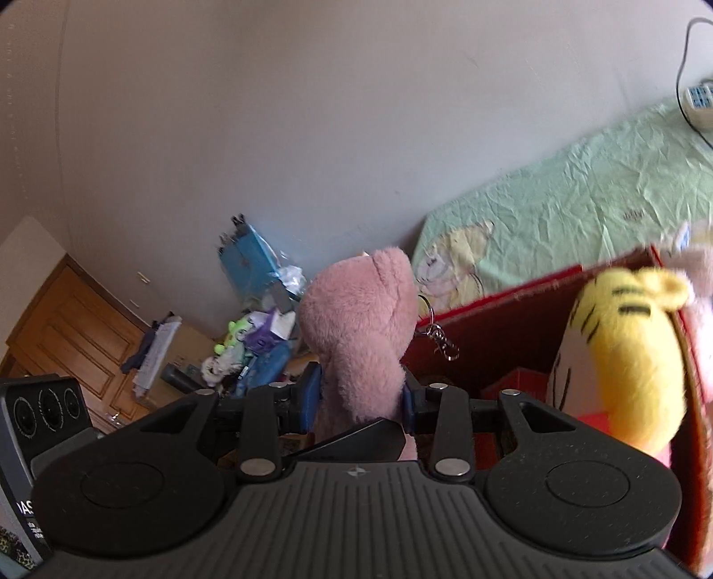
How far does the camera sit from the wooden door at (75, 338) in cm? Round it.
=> About 176 centimetres.
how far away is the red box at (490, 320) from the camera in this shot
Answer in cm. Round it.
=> About 23 centimetres.
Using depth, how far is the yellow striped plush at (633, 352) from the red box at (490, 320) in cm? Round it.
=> About 13 centimetres.
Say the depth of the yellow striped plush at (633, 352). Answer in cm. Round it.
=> About 10 centimetres.
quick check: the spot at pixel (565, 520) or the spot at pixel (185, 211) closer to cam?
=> The spot at pixel (565, 520).
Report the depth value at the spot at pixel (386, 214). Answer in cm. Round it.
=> About 73 centimetres.
